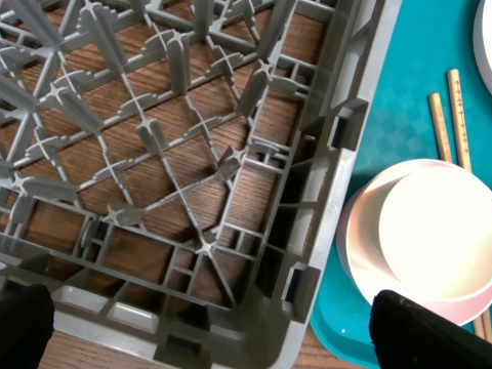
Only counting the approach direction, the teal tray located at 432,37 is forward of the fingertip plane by 10 inches.
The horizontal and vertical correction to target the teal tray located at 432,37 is 8 inches to the right and 2 inches up.
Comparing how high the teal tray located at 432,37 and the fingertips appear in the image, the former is higher.
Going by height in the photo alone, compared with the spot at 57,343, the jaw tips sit higher.
